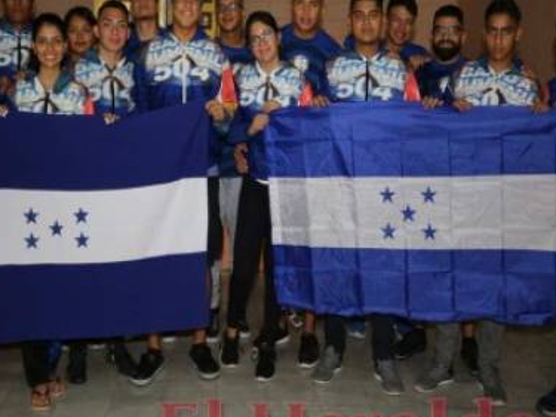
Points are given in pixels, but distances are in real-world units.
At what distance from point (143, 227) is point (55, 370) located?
0.82 m

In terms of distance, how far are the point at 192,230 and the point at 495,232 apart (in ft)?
4.33

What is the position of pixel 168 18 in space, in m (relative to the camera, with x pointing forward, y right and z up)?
(7.73, -1.15, 2.00)

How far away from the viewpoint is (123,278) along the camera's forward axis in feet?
10.6

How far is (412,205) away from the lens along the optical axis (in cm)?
331

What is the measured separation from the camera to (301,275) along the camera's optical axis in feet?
11.0

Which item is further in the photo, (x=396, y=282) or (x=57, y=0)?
(x=57, y=0)

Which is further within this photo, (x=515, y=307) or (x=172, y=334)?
(x=172, y=334)

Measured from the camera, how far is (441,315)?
10.8 feet

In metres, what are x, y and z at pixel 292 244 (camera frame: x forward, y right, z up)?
(3.37, 0.07, -0.16)

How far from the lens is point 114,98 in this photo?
3566mm

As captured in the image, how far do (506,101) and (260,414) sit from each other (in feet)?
5.59

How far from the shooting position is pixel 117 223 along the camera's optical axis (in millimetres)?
3217

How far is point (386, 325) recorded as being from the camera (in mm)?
3440

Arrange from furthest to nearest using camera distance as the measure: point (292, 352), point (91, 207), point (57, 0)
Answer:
1. point (57, 0)
2. point (292, 352)
3. point (91, 207)

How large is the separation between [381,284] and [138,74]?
153 cm

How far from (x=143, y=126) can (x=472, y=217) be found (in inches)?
58.5

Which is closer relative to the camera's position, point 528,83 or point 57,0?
point 528,83

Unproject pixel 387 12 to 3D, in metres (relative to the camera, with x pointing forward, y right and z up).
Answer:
(4.49, 0.66, 1.18)

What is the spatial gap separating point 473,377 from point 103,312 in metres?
1.73

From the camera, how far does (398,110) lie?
10.7 feet

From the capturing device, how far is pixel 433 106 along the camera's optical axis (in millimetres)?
3306

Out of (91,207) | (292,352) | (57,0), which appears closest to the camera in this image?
(91,207)
